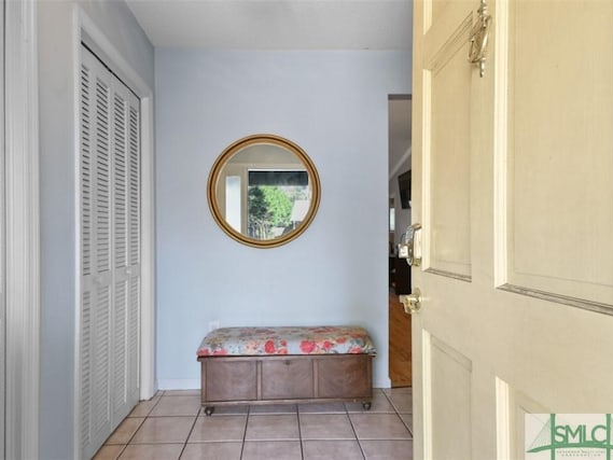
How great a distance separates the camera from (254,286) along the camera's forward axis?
104 inches

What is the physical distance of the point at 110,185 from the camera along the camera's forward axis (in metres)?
1.95

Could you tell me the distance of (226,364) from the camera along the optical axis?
2.24 metres

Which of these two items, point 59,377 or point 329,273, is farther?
point 329,273

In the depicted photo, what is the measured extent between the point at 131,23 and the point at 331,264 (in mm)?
1995

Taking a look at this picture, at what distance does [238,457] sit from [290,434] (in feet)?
1.08

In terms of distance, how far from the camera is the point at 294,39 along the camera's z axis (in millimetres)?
2483

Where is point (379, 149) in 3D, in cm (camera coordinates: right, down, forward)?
(53, -59, 269)

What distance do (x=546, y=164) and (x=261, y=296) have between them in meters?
2.26

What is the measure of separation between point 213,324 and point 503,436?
7.27 feet

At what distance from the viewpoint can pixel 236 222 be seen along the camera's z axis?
8.59ft

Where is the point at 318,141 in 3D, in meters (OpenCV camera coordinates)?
(0.08, -0.64, 2.66)

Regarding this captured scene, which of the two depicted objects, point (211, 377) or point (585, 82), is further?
point (211, 377)

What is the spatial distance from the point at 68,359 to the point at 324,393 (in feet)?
4.75

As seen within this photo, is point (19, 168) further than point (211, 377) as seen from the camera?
No

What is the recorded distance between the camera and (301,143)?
265 centimetres

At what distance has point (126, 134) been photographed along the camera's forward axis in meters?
2.18

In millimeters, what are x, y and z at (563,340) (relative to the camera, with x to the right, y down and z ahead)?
(343, 148, 506)

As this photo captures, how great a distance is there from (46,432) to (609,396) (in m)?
1.70

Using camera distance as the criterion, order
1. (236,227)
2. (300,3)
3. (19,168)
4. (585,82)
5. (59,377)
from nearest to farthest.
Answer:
1. (585,82)
2. (19,168)
3. (59,377)
4. (300,3)
5. (236,227)

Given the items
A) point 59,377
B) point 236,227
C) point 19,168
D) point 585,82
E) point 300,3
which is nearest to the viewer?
point 585,82

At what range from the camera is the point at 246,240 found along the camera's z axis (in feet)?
8.55

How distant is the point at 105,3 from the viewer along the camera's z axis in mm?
1819
